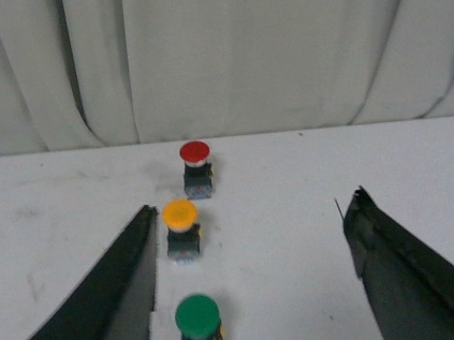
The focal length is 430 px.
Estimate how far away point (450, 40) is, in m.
0.560
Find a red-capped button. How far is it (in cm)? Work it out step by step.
Pixel: (193, 151)
Endpoints: (181, 155), (208, 148)
Apparent size = √((208 - 181)² + (155 - 148)²) = 28 px
Actual size ≈ 3.4 cm
Distance = focal length × actual size / apparent size = 430 × 3.4 / 28 = 52.2 cm
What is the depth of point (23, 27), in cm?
49.3
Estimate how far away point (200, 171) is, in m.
0.535
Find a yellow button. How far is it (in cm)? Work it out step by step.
Pixel: (179, 215)
Endpoints: (179, 200), (179, 232)
Apparent size = 232 - 200 = 32 px
Actual size ≈ 3.5 cm
Distance = focal length × actual size / apparent size = 430 × 3.5 / 32 = 47.0 cm
